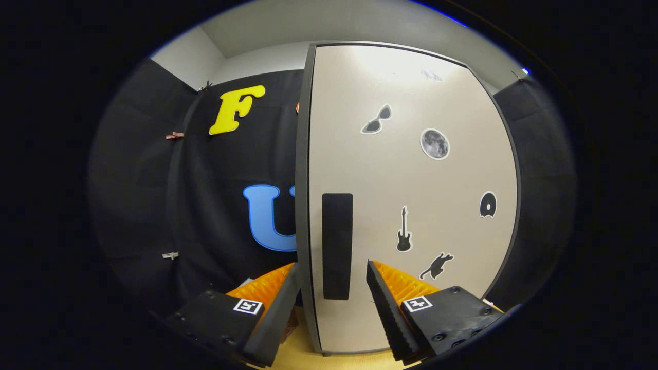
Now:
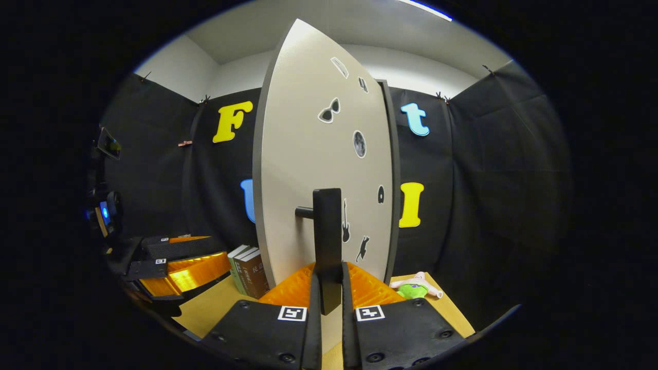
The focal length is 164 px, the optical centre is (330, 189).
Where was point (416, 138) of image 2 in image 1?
hidden
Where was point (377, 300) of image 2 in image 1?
on the gripper
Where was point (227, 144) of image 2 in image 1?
[228, 138]
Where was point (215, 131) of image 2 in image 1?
[213, 121]
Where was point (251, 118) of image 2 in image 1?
[262, 105]
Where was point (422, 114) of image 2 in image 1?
hidden
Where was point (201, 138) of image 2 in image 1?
[195, 130]
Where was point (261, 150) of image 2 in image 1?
moved
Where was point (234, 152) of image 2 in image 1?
[235, 144]
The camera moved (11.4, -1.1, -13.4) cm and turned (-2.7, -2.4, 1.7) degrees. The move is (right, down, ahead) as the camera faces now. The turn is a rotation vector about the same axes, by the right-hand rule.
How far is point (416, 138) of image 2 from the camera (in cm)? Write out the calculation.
In image 1: hidden, so can't triangulate
Depth ≈ 78.0 cm
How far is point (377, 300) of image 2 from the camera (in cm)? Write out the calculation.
In image 1: it moves with the camera, so can't triangulate
Depth ≈ 7.0 cm
